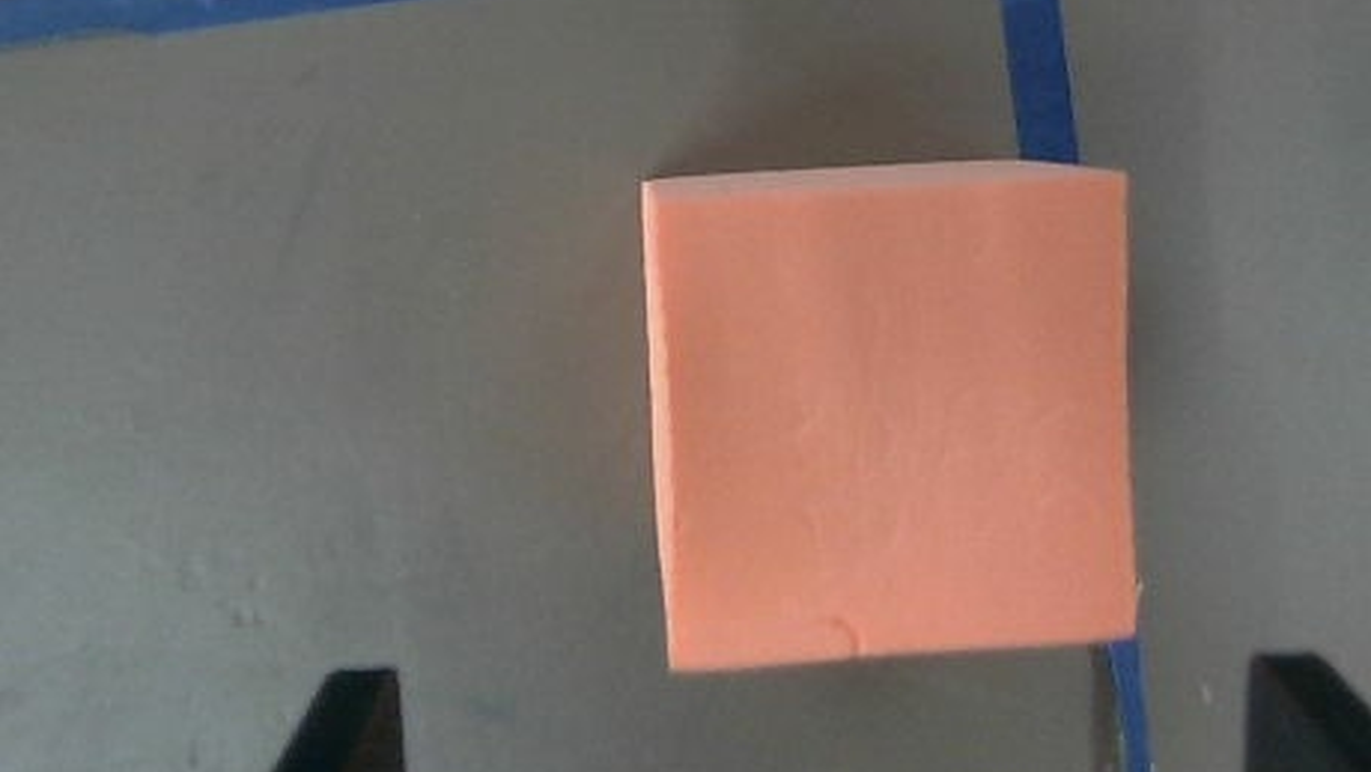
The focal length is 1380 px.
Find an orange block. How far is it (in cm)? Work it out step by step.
Pixel: (889, 341)
Endpoints: (655, 425), (1125, 401)
Apparent span = sqrt((1125 - 655)^2 + (425 - 401)^2) = 471 px
True span: about 5.9 cm
Distance = focal length * true span / apparent span = 1380 * 5.9 / 471 = 17.3 cm
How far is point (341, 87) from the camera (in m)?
0.226
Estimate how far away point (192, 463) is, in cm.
22.9
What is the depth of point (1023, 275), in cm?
17.2
